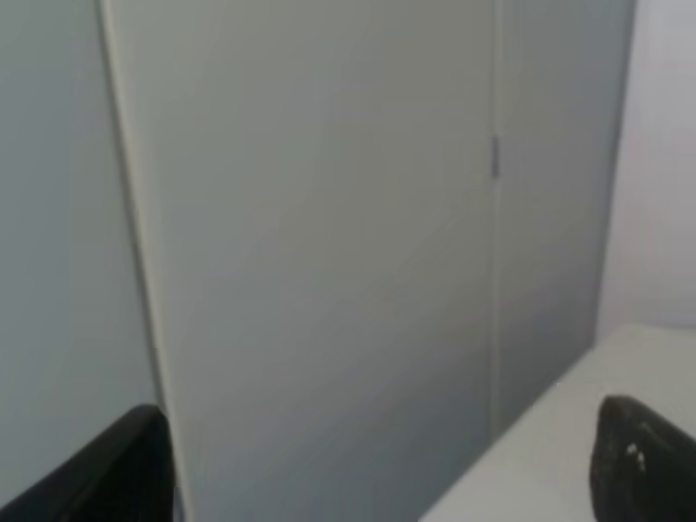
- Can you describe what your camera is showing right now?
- Tall, smooth grey panels with narrow vertical seams fill most of the view, and a pale flat surface lies at the lower right. Two dark gripper fingertips show at the bottom left and bottom right. The picture is a bit blurry, and no small loose objects stand out.
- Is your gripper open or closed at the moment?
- It's open.
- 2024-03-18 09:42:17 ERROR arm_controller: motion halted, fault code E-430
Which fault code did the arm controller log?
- E-430
- What's the length of the vector from the point seen at (327, 218) to the spot at pixel (301, 113), in centimetres?
- 8.9 cm
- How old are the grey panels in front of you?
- I can't tell their age from a photo.
